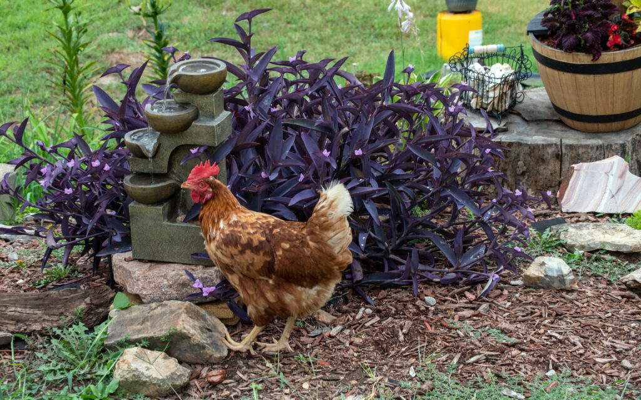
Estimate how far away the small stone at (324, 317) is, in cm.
346.7
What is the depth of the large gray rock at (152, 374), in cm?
282.8
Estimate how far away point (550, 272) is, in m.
3.648
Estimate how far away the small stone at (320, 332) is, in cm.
338.2
